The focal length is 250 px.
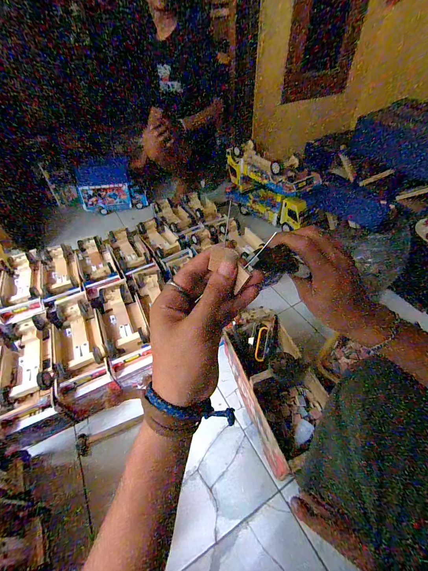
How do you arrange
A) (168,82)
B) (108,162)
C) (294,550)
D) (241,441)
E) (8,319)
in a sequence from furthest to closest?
(108,162), (168,82), (8,319), (241,441), (294,550)

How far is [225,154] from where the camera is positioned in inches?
49.35

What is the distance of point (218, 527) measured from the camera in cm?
54.1

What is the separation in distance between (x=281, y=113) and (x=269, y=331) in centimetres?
105.2

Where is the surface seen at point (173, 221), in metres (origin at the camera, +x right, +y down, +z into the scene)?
(-0.186, -0.290, 1.136)

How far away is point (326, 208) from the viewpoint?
3.632 ft

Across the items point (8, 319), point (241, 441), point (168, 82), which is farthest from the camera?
point (168, 82)

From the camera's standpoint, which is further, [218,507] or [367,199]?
[367,199]

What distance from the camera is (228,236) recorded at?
1035mm

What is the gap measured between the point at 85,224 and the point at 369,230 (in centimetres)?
133.7

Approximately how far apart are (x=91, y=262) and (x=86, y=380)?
48.0cm

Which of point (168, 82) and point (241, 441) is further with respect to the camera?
point (168, 82)

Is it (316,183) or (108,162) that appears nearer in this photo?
(316,183)

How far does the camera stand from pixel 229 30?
39.63 inches

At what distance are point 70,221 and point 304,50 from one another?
4.184 ft

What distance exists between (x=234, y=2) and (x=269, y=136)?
1.574ft

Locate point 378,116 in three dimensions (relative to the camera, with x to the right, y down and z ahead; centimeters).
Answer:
(57.8, -59.3, 87.7)

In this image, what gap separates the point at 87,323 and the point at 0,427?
0.311m

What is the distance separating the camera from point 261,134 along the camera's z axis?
1.207 metres

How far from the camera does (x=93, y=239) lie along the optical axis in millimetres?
1027

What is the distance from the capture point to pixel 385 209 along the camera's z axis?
3.102ft

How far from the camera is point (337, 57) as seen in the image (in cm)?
93.9

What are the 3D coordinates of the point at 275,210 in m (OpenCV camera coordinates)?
(0.293, -0.356, 1.179)
